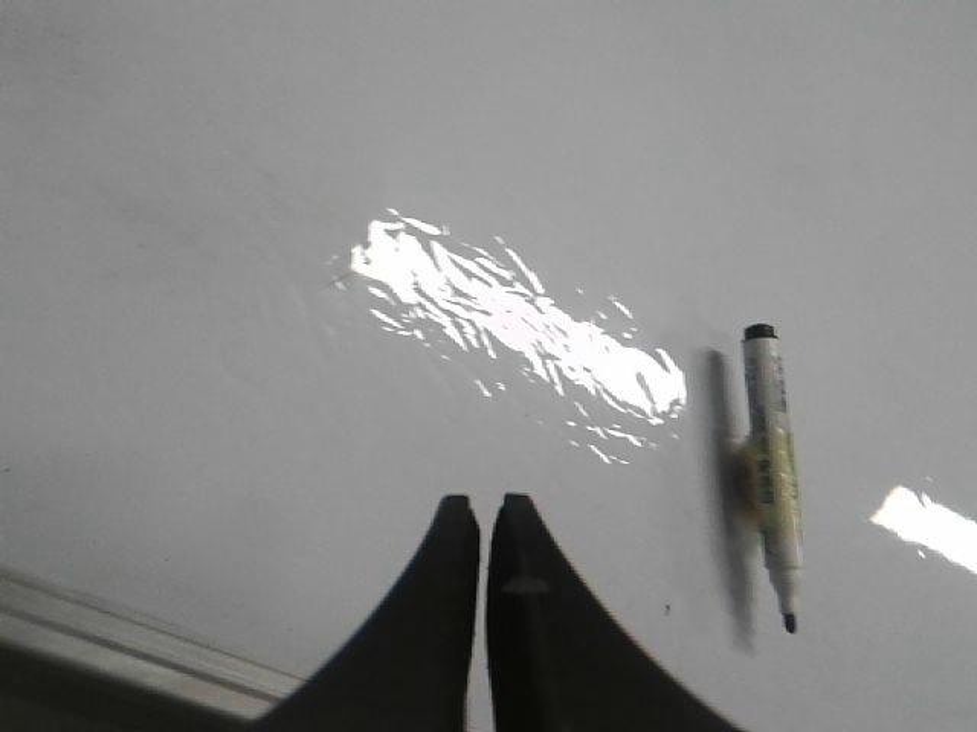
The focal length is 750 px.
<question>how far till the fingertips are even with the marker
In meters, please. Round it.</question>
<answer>0.19</answer>
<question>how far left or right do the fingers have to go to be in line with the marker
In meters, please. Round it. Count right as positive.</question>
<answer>0.12</answer>
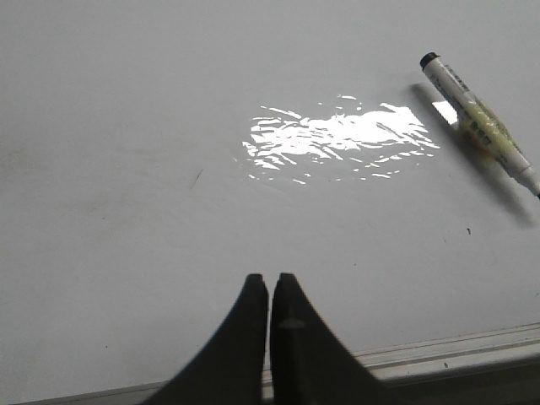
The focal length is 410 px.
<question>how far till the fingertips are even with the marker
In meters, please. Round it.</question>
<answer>0.19</answer>
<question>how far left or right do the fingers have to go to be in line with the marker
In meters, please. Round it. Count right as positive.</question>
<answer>0.15</answer>
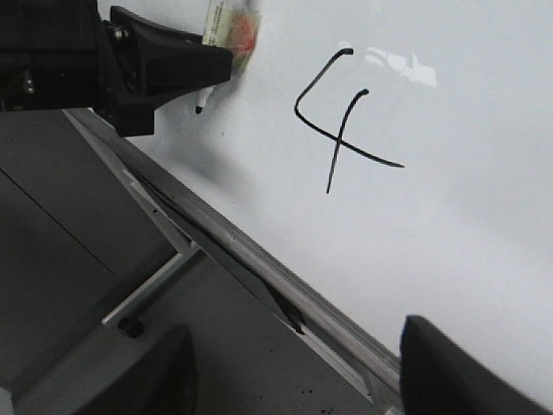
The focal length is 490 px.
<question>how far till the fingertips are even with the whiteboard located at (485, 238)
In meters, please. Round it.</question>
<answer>0.13</answer>
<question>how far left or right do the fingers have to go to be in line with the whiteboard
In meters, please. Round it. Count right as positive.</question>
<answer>0.10</answer>
